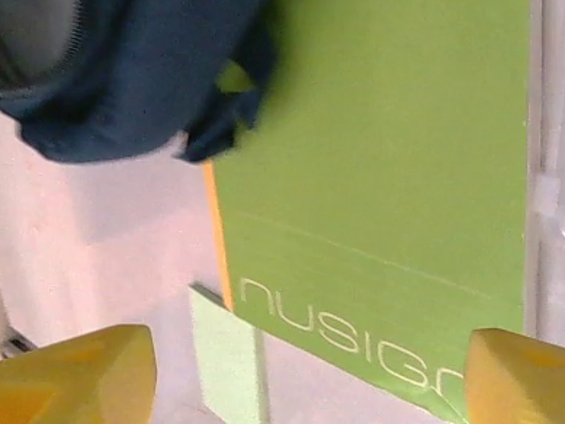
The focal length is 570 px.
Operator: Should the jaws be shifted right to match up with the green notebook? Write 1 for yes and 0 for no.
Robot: 1
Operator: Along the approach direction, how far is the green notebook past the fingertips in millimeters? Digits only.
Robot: 87
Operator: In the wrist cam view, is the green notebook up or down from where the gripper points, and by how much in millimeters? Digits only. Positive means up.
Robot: 12
